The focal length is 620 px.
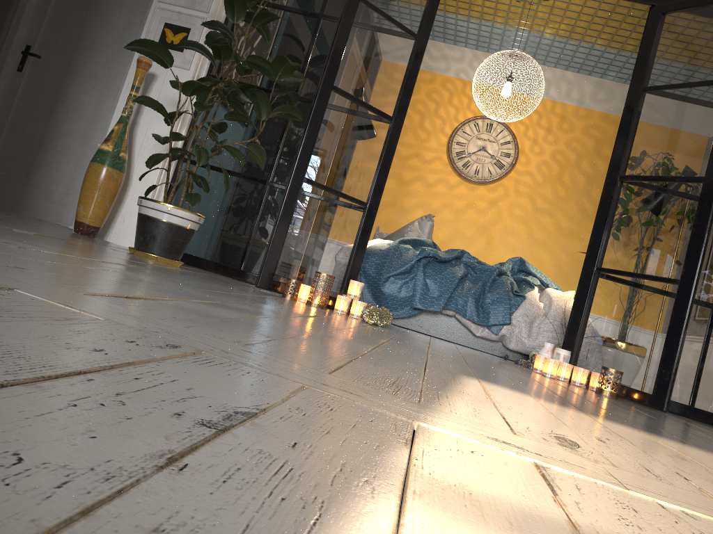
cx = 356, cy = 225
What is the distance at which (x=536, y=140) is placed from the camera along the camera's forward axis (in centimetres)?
638

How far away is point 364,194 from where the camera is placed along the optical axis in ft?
12.2

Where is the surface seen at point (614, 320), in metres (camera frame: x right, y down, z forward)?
(1.40, 0.52, 3.35)

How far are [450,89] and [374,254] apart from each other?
3019mm

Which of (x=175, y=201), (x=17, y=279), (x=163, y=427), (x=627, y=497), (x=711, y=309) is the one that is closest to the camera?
(x=163, y=427)

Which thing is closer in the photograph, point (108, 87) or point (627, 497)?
point (627, 497)

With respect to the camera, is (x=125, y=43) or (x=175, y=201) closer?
(x=175, y=201)

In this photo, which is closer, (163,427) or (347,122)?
(163,427)

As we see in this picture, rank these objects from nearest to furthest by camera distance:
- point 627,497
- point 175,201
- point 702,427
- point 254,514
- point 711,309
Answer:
point 254,514, point 627,497, point 702,427, point 711,309, point 175,201

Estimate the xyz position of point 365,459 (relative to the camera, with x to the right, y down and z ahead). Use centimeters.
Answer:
(1, 22, 57)

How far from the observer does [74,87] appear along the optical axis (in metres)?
4.40

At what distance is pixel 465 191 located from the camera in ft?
21.0

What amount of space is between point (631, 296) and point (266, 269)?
1978 millimetres

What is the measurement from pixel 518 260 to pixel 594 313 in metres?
1.18

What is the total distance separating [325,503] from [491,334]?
12.1ft

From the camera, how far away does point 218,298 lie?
194 cm

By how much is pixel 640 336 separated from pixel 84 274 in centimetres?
279

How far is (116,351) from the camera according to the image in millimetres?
708

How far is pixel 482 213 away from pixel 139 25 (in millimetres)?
3690

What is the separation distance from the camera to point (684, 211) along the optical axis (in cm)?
323

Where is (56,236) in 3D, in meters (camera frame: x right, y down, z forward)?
(-1.27, 0.05, 2.59)

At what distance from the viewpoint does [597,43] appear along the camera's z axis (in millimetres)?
5705

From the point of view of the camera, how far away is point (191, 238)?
10.7 feet
